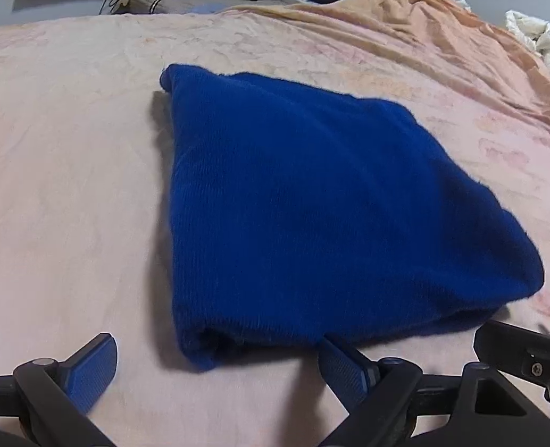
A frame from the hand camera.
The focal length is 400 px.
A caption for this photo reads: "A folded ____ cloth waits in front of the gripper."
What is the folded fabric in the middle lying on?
It is lying on a pale, cream-and-pinkish cloth-like surface.
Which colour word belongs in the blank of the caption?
Blue
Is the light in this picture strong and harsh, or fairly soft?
The light is fairly soft, with only gentle shadows around the main object.
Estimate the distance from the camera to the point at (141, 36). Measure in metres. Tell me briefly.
About 0.493 m.
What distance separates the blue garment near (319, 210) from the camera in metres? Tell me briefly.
Somewhere near 0.204 m.
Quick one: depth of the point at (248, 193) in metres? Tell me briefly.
Close to 0.196 m.
